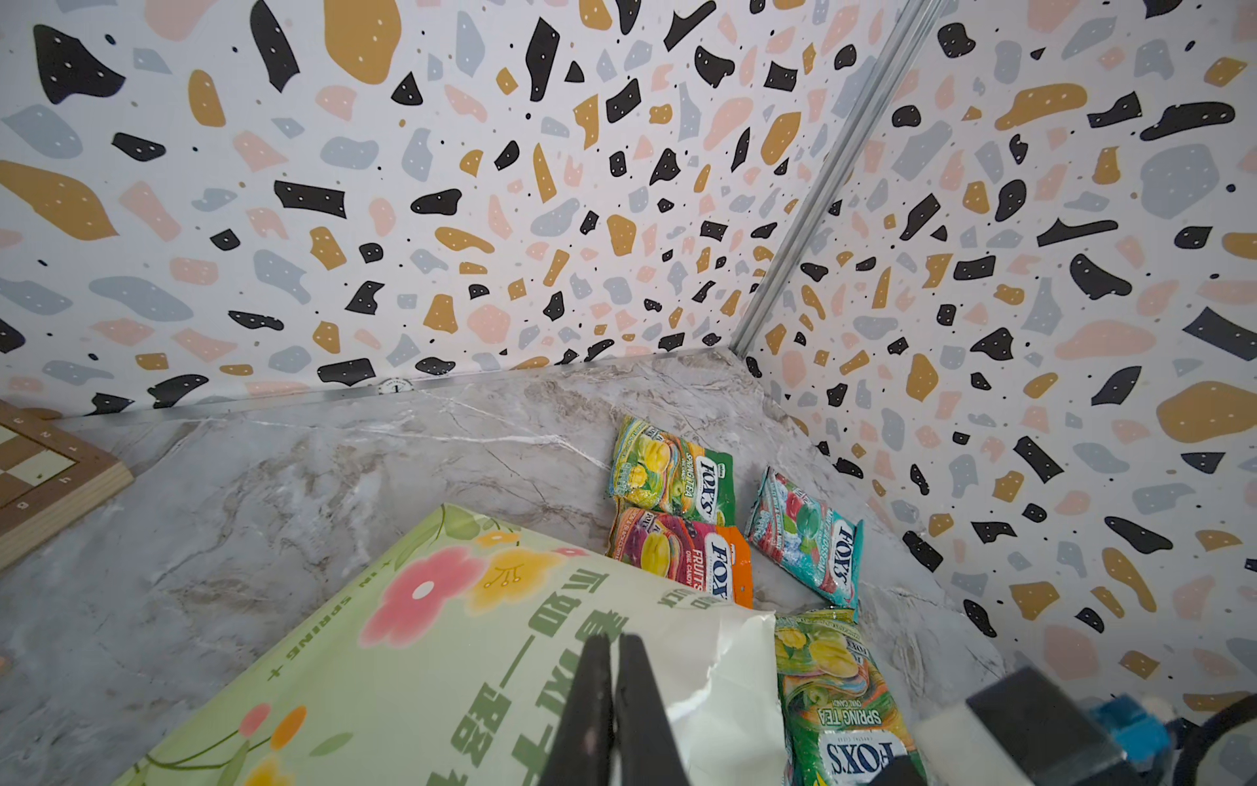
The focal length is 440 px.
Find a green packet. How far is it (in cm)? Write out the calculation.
Pixel: (670, 476)
Endpoints: (613, 455), (734, 493)
Size in pixels = sqrt((734 - 613)**2 + (493 - 455)**2) = 127 px
Actual size ~ 16.5 cm
Distance = focal length * actual size / size in pixels = 440 * 16.5 / 127 = 57.2 cm
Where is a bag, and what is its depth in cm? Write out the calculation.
Pixel: (691, 552)
Endpoints: (615, 524), (751, 571)
Size in pixels = sqrt((751 - 615)**2 + (571 - 524)**2) = 144 px
Actual size ~ 15.9 cm
Distance = focal length * actual size / size in pixels = 440 * 15.9 / 144 = 48.6 cm
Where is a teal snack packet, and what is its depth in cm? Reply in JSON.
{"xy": [801, 533], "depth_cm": 52.8}
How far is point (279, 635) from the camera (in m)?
0.336
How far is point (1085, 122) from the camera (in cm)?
47.3
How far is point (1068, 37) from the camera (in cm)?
47.1
